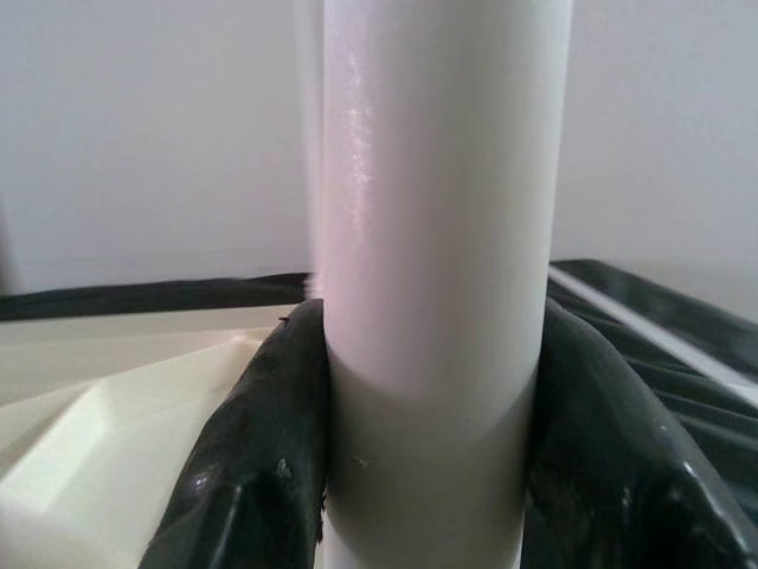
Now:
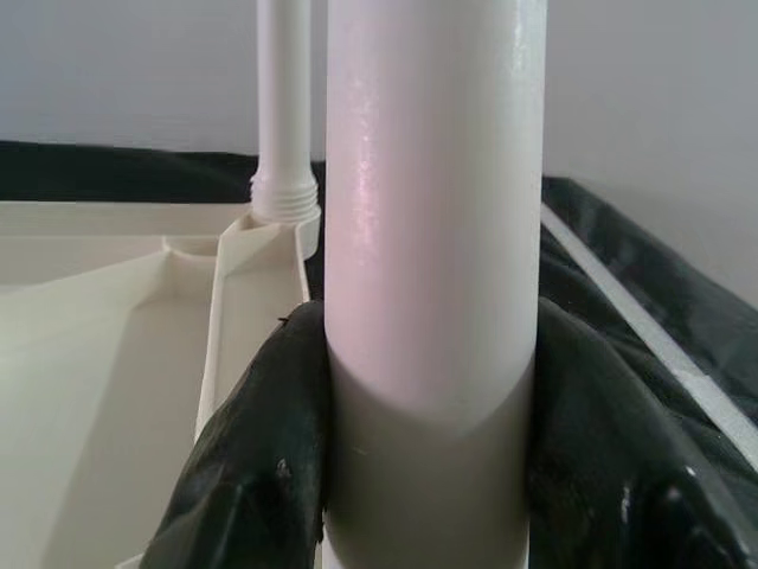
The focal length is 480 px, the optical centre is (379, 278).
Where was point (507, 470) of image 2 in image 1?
on the gripper
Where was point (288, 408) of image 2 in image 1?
on the gripper
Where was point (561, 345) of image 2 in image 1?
on the gripper
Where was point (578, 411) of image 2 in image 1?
on the gripper
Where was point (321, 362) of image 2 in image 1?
on the gripper
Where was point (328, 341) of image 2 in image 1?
on the gripper
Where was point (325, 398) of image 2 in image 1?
on the gripper
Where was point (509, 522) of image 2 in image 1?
on the gripper
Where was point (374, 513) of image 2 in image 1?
on the gripper
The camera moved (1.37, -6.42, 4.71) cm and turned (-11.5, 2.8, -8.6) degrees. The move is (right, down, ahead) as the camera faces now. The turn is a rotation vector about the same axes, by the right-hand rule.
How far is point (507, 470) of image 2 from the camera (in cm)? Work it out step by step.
Match in image 1: it moves with the camera, so can't triangulate
Estimated depth ≈ 6.9 cm
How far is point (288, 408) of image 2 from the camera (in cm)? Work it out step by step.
Match in image 1: it moves with the camera, so can't triangulate
Estimated depth ≈ 6.1 cm
